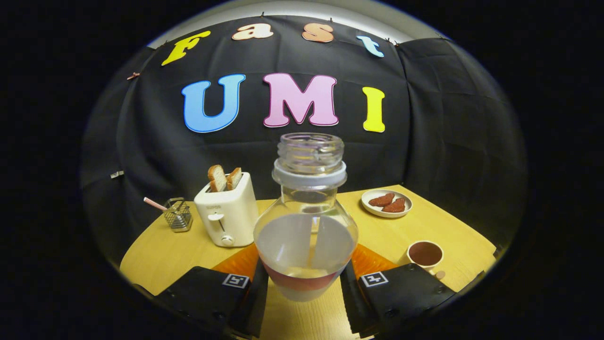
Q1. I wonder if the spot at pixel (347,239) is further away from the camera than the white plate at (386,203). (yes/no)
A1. no

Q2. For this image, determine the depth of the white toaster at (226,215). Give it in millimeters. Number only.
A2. 293

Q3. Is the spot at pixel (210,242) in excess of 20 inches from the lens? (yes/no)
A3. no

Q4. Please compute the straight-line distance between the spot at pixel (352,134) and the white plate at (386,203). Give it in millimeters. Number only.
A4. 440

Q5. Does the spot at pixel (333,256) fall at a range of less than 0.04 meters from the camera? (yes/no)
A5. no

